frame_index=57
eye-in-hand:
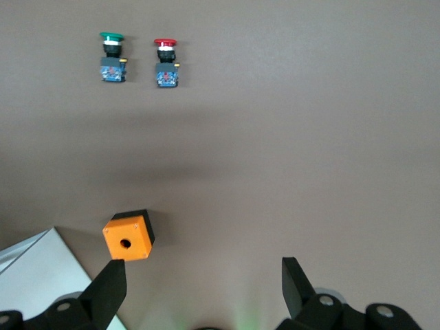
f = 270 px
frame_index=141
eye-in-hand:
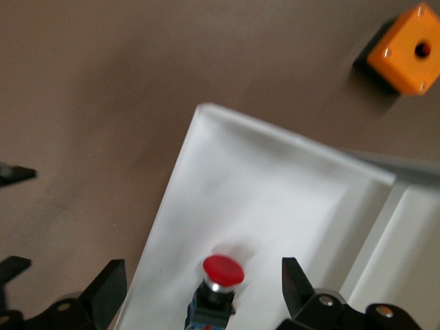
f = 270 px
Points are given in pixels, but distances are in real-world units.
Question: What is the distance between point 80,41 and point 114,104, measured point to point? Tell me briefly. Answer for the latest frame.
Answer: ~0.090 m

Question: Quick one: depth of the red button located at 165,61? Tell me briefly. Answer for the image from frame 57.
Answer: Looks like 0.456 m.

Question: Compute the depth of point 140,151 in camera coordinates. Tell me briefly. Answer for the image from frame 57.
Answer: Depth: 0.528 m.

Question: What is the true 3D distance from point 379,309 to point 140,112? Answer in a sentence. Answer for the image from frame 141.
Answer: The distance is about 0.346 m.

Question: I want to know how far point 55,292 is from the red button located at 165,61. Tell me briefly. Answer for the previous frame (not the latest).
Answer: 0.485 m

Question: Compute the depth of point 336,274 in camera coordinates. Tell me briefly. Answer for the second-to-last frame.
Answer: Close to 0.617 m.

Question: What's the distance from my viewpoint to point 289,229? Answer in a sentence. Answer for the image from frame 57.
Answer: I'd estimate 0.581 m.

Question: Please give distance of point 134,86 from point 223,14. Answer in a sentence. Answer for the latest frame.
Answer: That's roughly 0.153 m.

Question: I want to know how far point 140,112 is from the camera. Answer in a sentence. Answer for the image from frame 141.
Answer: The camera is 0.369 m from point 140,112.

